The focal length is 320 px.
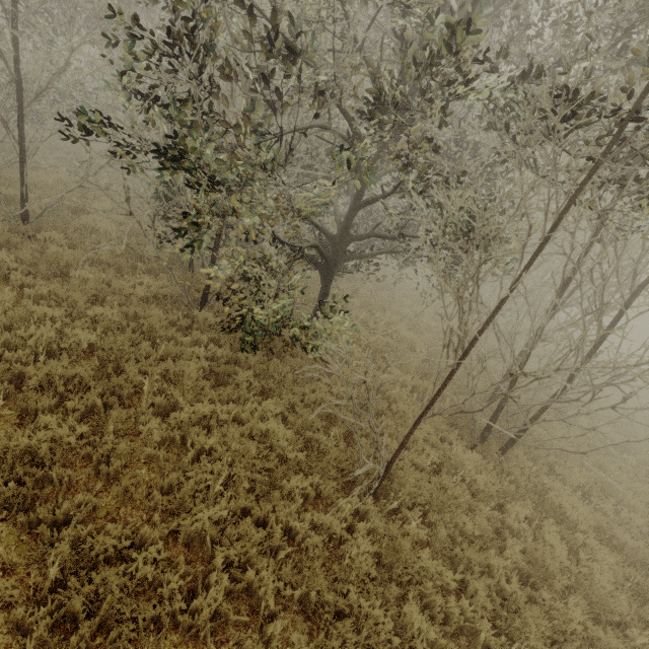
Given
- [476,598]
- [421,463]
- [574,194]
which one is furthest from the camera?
[421,463]

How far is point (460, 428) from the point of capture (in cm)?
830

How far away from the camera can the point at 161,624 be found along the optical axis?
3203 mm

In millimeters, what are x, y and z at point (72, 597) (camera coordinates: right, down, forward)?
(-2399, 2602, 3090)

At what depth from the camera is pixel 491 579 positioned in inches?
191

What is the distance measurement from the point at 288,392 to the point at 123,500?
3.37m

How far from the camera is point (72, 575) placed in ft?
9.95

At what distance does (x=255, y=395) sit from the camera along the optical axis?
261 inches

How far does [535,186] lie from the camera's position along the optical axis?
11.1 ft

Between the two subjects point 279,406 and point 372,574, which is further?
point 279,406

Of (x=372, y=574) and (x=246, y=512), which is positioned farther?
(x=246, y=512)

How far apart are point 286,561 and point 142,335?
15.9 ft

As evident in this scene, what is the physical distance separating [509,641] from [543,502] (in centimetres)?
351

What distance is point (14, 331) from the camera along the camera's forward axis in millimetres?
5527

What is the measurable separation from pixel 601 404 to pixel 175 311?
17621 mm

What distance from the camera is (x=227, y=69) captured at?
13.9 ft

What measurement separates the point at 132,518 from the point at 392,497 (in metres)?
3.75

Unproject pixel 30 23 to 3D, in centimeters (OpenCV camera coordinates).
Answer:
(-1031, -1056, 1140)

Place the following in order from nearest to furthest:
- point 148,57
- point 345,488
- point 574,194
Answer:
point 574,194, point 148,57, point 345,488

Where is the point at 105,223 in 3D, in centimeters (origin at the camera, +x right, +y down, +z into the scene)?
(-666, -307, 988)

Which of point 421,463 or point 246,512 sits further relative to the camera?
point 421,463

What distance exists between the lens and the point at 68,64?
7441 mm

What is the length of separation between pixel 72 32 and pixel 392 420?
11.7 metres
